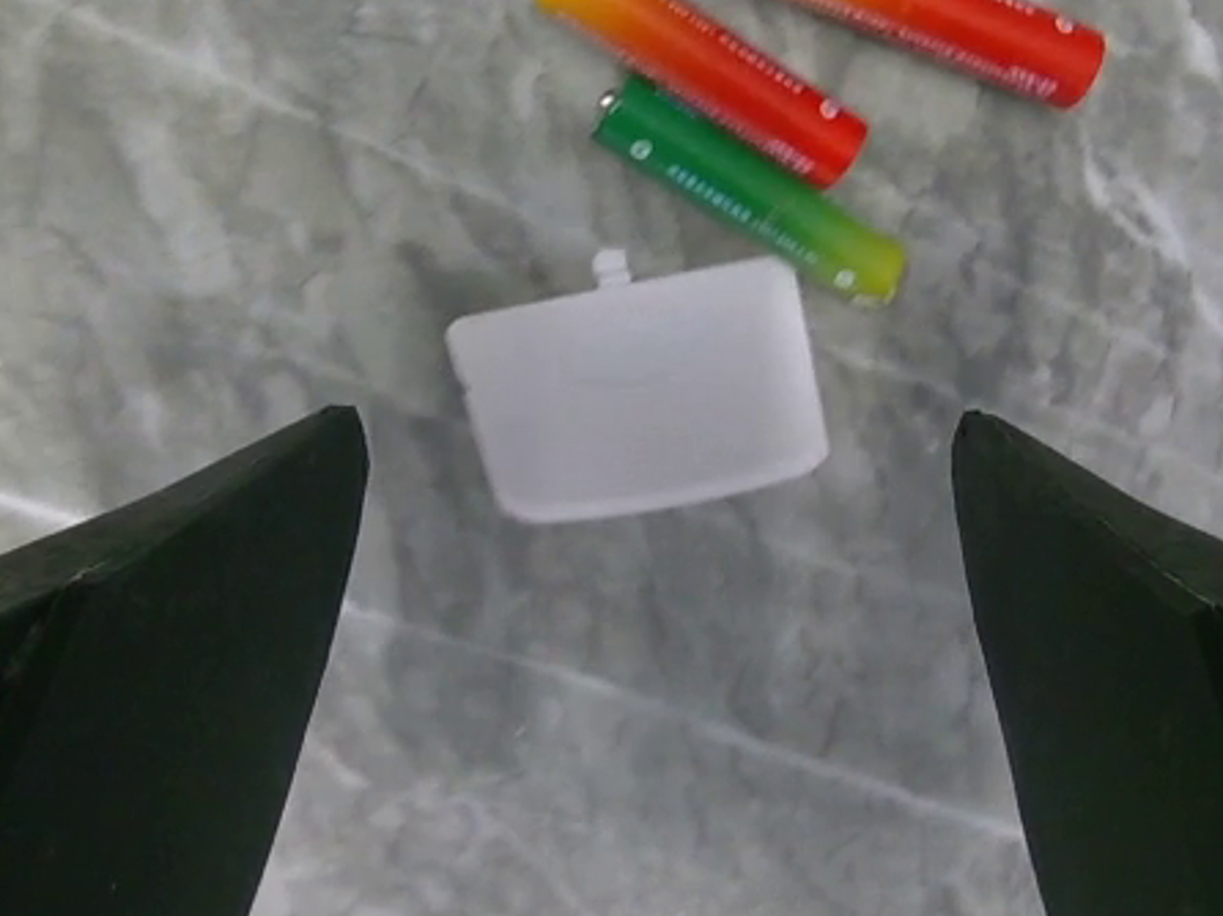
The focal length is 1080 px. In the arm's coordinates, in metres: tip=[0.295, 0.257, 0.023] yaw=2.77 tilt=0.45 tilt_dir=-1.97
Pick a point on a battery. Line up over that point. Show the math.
Battery: pixel (648, 124)
Where the gripper would land: (652, 417)
Gap right in the picture ≈ 0.000 m
Gap up in the picture ≈ 0.044 m
Picture right, in the arm's axes = (cos(yaw), sin(yaw)) = (cos(2.77), sin(2.77)) = (-0.932, 0.363)
Picture up, in the arm's axes = (-sin(yaw), cos(yaw)) = (-0.363, -0.932)
Move = gap right × picture right + gap up × picture up = 0.000 × (-0.932, 0.363) + 0.044 × (-0.363, -0.932) = (-0.016, -0.041) m
Goal = tip + move = (0.295, 0.257) + (-0.016, -0.041) = (0.279, 0.216) m
Distance to move = √((-0.016)² + (-0.041)²) = 0.044 m
Already lined up (within 0.02 m)? 0.044 ≥ 0.02, so no
